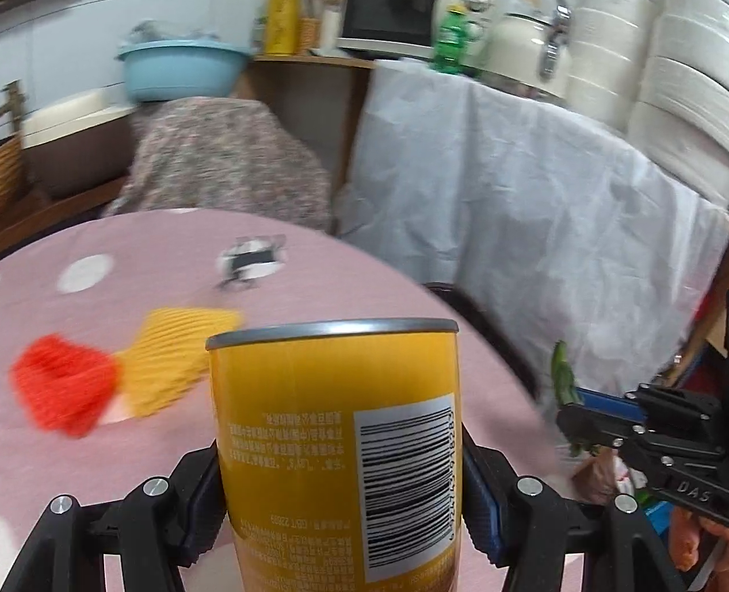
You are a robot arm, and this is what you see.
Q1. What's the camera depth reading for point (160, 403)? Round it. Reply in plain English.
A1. In camera coordinates, point (160, 403) has a depth of 0.20 meters.

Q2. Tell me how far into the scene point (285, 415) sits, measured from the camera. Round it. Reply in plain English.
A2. By my estimate, point (285, 415) is 0.06 meters from the camera.

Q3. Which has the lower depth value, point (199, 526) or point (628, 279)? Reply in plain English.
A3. Checking point (199, 526) against point (628, 279), the one with less depth is point (199, 526).

